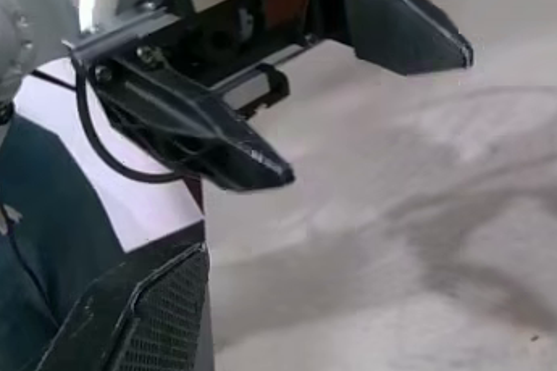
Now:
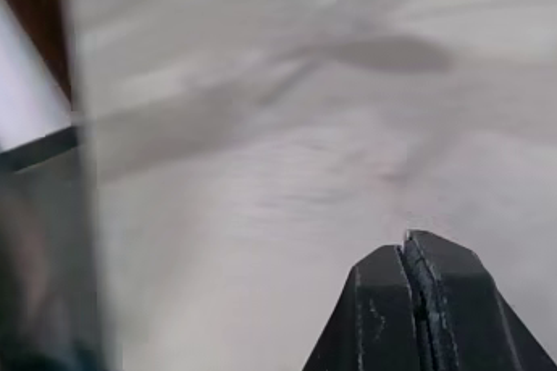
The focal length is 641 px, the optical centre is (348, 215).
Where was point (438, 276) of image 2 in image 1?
on the gripper
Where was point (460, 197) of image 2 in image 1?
out of view
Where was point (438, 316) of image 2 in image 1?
on the gripper
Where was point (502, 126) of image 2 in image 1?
out of view
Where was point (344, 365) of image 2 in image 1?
on the gripper
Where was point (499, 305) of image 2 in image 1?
on the gripper
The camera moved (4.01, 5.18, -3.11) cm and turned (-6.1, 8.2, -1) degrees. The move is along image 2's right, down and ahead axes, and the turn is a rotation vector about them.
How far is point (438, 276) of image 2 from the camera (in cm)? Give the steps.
In image 1: it moves with the camera, so can't triangulate
Depth by eye ≈ 7.8 cm
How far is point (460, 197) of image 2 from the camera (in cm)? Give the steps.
In image 1: out of view, so can't triangulate
Depth by eye ≈ 27.3 cm
